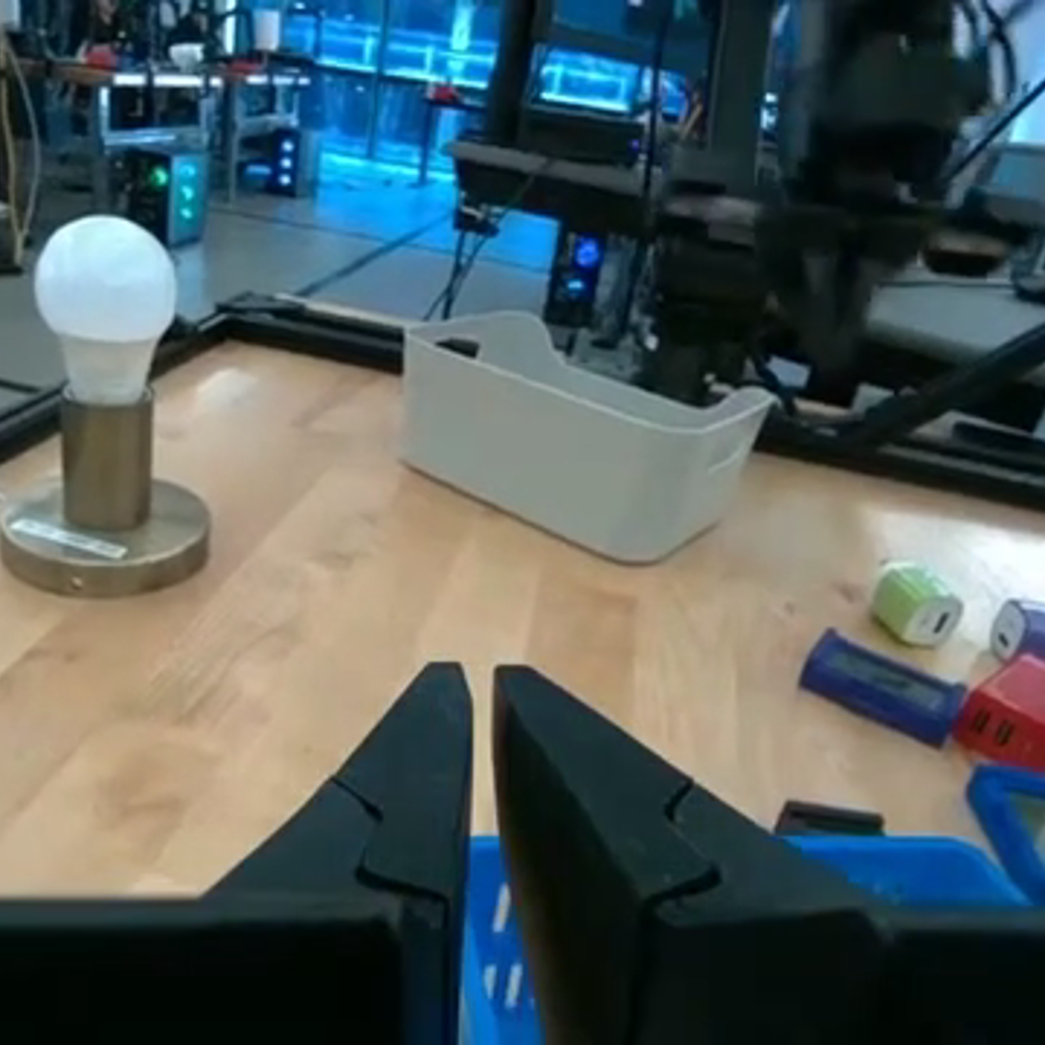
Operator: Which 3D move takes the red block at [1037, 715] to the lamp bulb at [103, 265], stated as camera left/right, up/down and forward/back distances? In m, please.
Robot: left by 0.379 m / up by 0.183 m / forward by 0.009 m
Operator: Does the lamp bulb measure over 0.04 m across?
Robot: yes
